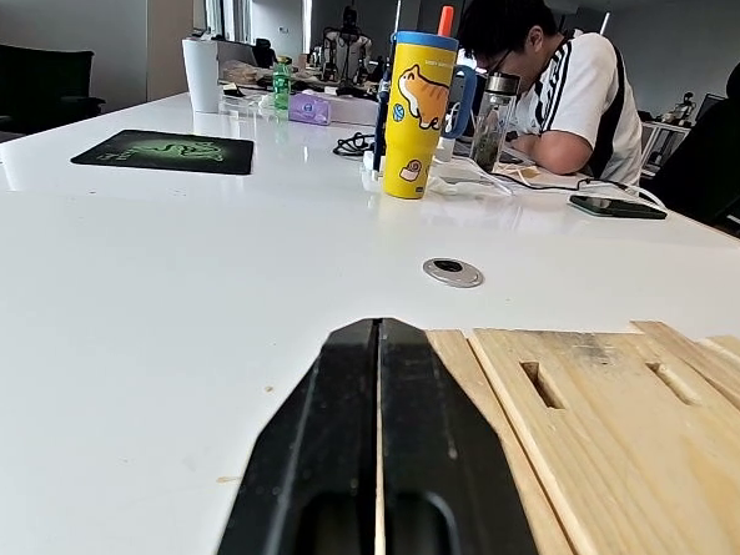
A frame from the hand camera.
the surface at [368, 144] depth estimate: 36 in
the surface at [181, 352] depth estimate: 9 in
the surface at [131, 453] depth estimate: 6 in
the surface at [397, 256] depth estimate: 15 in
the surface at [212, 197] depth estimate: 19 in
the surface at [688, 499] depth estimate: 6 in
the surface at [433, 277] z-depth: 14 in
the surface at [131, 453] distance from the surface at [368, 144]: 34 in
